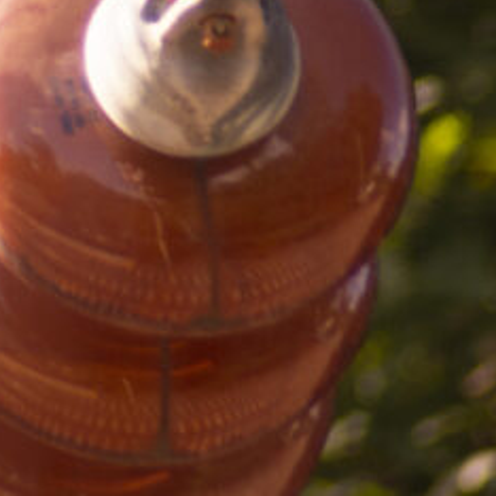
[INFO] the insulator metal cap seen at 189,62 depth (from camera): 120.0 centimetres.
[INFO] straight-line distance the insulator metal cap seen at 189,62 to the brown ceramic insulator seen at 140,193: 9.1 centimetres.
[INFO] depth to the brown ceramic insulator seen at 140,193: 125.9 centimetres.
